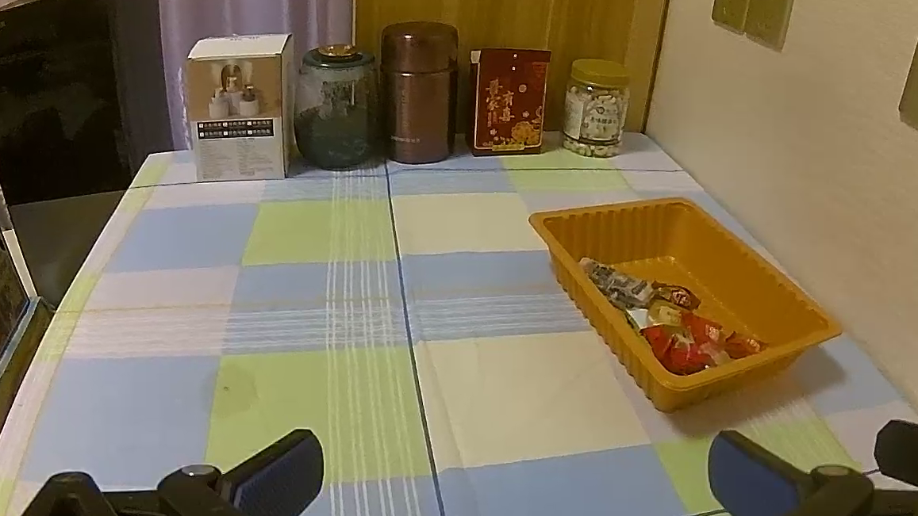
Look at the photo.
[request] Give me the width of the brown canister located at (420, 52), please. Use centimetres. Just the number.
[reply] 10.5
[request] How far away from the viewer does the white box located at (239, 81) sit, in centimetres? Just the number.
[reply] 67.9
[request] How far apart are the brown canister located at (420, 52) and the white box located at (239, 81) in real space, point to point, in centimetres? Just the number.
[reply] 24.9
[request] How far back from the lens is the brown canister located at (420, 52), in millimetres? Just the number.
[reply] 763
